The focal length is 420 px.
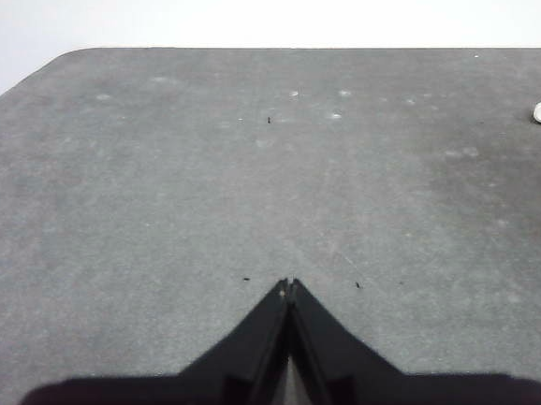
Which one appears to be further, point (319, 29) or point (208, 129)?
point (319, 29)

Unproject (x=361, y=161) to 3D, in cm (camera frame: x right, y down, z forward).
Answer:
(8.6, -3.9, 39.5)

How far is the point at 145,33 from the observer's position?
68.9 cm

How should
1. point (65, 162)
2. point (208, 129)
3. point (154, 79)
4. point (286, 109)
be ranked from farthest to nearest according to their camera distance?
point (154, 79) → point (286, 109) → point (208, 129) → point (65, 162)

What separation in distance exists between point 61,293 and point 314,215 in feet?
0.591

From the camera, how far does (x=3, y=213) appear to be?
1.130 feet

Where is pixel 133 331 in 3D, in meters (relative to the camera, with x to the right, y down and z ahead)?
(-0.078, 0.074, 0.247)

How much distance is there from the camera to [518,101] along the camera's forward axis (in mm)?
498

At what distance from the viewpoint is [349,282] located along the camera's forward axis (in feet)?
0.886

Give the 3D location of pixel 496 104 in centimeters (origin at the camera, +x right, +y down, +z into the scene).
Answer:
(26.6, -11.6, 49.4)

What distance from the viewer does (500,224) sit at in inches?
12.32

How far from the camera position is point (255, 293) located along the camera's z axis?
26.7 centimetres

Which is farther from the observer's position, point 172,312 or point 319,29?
point 319,29

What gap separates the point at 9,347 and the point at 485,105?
1.665 feet

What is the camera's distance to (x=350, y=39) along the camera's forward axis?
0.678 meters

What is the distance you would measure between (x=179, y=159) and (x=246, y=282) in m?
0.177

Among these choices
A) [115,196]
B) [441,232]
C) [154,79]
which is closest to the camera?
[441,232]

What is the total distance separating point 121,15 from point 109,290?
1.791 ft

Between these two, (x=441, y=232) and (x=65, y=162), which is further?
(x=65, y=162)

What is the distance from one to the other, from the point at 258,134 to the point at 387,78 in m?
0.231

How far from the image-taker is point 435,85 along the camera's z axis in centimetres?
54.5

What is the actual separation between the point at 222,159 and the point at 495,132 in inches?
11.15

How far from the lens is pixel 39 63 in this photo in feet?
2.363
